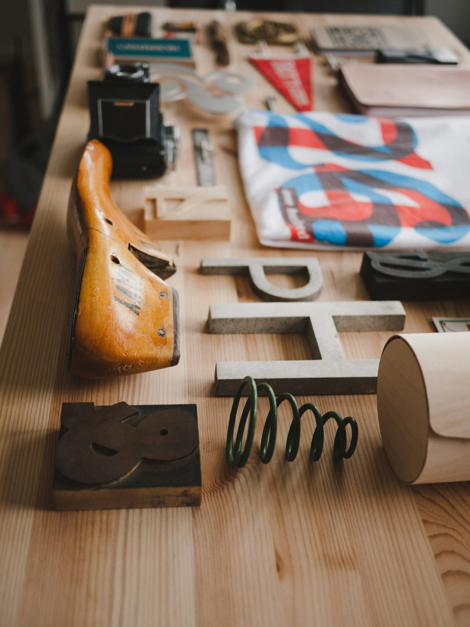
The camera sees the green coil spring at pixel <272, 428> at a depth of 0.62m.
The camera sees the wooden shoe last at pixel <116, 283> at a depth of 0.67m.
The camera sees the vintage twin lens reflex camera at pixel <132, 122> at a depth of 0.89m.
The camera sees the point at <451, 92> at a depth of 1.07m.
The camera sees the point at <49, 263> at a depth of 0.79m.
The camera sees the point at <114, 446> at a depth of 0.61m.
